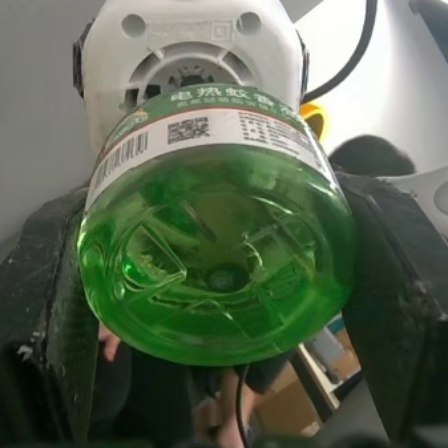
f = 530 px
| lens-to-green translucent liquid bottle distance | 3.3 in |
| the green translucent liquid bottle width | 1.6 in |
